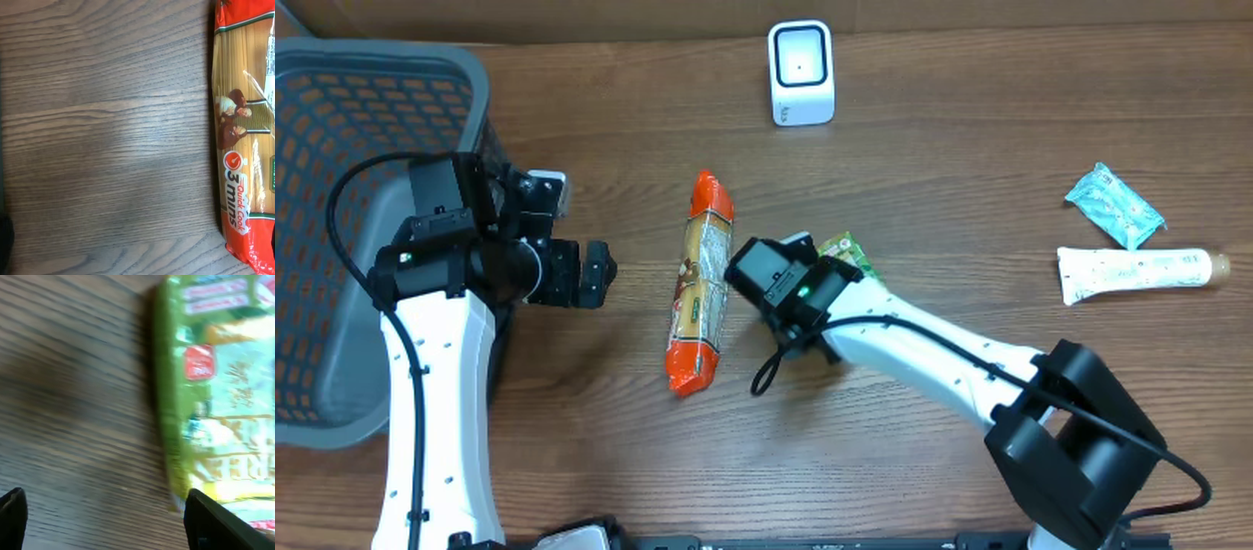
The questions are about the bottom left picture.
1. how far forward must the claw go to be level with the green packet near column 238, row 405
35 millimeters.
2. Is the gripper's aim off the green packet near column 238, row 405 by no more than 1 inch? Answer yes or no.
no
